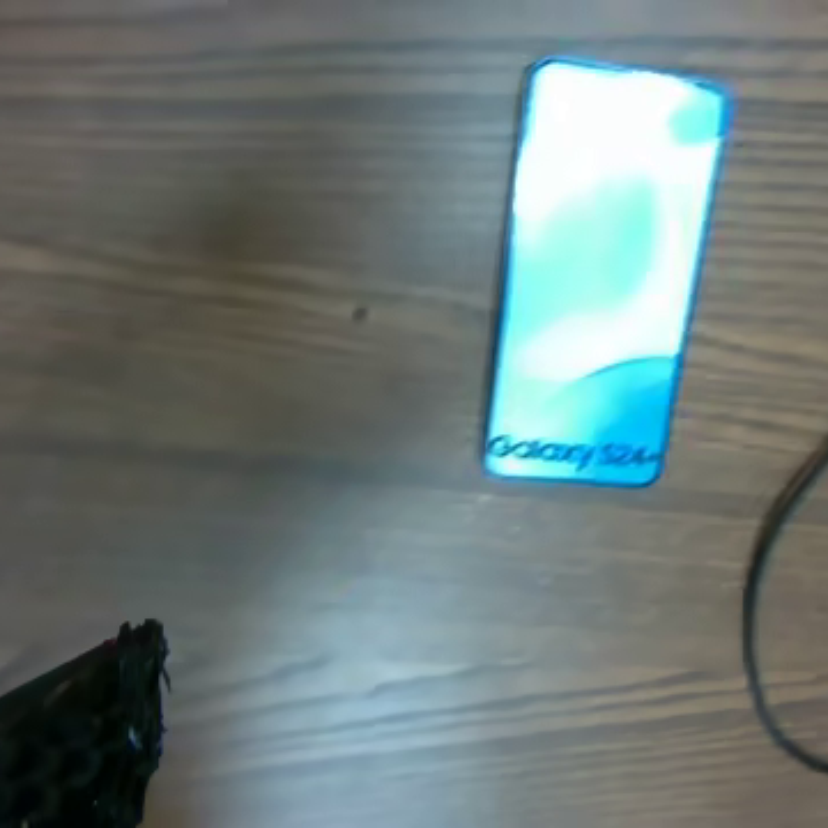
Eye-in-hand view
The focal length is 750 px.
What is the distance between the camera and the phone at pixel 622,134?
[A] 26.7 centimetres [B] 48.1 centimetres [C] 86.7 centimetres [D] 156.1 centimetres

[A] 26.7 centimetres

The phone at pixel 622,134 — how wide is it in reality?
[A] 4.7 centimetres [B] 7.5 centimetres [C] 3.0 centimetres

[B] 7.5 centimetres

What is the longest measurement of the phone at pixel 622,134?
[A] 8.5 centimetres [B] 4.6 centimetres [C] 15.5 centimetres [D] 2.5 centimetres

[C] 15.5 centimetres

